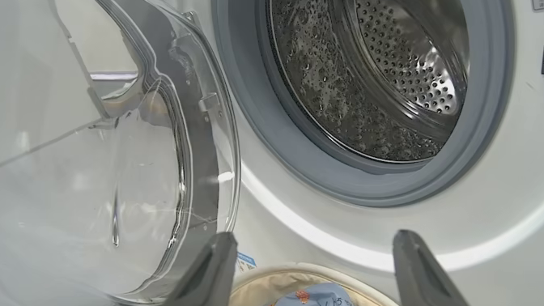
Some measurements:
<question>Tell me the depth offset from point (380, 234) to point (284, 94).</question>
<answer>About 9.7 centimetres.</answer>
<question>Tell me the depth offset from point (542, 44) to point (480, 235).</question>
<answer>About 9.0 centimetres.</answer>
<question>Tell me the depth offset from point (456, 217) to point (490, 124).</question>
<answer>About -6.2 centimetres.</answer>
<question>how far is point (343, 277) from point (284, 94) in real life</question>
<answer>About 24.3 centimetres.</answer>
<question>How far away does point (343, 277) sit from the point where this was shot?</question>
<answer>About 46.5 centimetres.</answer>
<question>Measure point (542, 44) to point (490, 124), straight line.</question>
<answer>About 6.6 centimetres.</answer>
